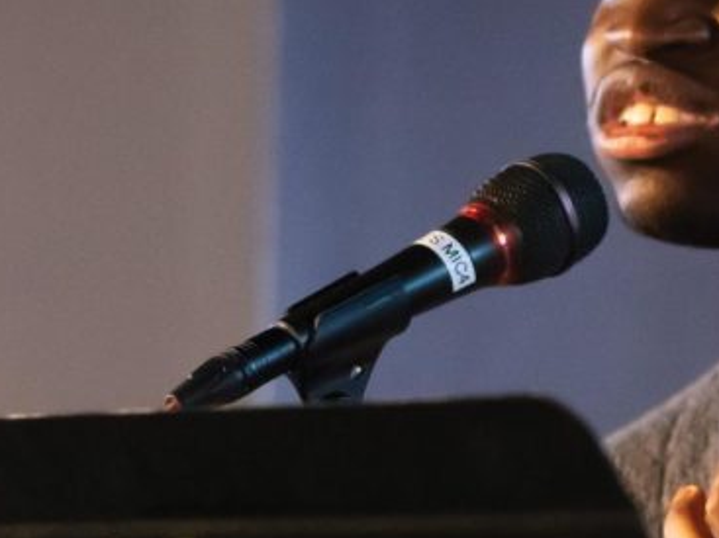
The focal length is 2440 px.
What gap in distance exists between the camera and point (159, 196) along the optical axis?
3773 millimetres

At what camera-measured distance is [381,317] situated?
1.70 metres

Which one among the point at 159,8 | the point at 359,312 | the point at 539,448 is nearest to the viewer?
the point at 539,448

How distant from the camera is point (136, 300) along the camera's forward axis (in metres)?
3.81

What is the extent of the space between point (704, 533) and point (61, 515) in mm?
370

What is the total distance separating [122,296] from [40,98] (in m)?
0.36

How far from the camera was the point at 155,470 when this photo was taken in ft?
4.54

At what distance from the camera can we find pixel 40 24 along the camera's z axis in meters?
3.95

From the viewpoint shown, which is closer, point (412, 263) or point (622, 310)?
point (412, 263)

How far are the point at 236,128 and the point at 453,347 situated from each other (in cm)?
58

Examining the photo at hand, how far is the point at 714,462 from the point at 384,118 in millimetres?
1072

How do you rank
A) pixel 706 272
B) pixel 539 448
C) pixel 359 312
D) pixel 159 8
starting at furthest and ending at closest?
pixel 159 8 > pixel 706 272 > pixel 359 312 > pixel 539 448

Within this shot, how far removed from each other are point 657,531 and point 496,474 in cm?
125

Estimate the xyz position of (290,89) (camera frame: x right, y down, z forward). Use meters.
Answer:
(-0.09, -0.25, 3.45)

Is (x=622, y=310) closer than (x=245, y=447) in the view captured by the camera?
No

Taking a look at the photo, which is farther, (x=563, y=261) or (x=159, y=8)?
(x=159, y=8)

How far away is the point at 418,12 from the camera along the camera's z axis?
10.8 ft

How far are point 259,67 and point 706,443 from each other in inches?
52.8

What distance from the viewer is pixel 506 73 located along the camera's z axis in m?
3.21

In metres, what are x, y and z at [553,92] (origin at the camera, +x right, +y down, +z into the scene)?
(0.25, -0.23, 3.17)

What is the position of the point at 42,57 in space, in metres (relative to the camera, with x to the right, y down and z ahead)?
(-0.50, -0.33, 3.94)

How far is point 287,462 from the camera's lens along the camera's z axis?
4.33 ft

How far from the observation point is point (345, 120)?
132 inches
